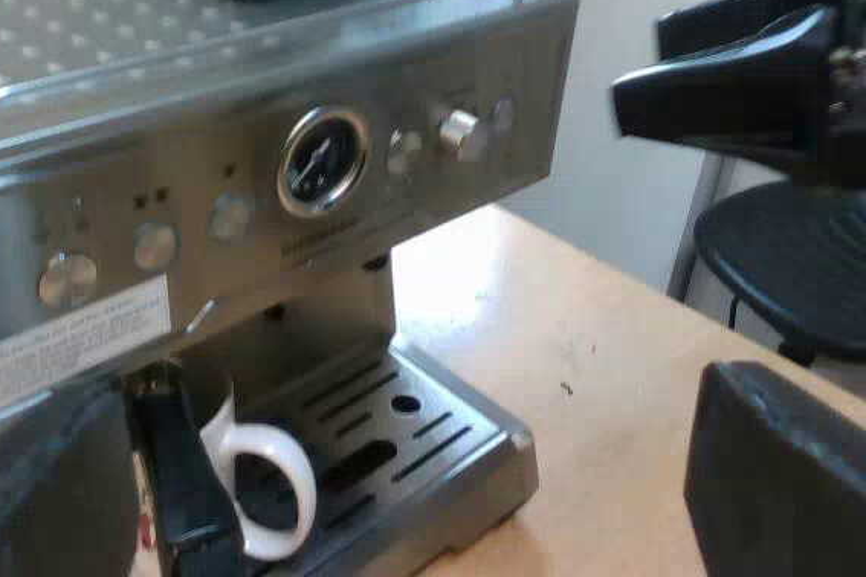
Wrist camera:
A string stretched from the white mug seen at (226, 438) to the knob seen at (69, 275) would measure 155 mm.
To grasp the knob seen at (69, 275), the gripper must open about 18 mm.
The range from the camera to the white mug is 415 mm.
